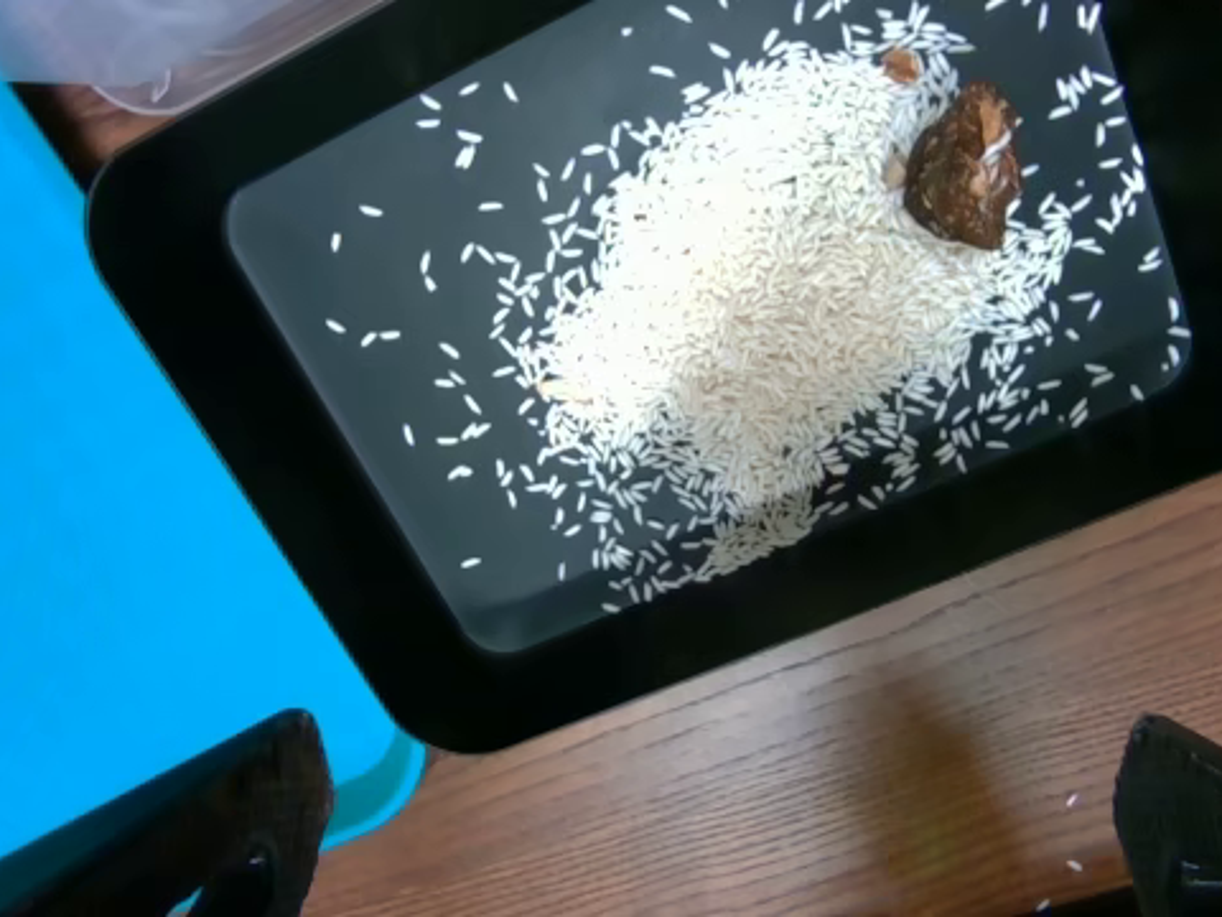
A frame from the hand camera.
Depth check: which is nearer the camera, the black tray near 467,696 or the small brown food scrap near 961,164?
the small brown food scrap
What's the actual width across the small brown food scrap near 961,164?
about 29 millimetres
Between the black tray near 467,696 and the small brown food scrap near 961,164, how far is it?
about 212 millimetres
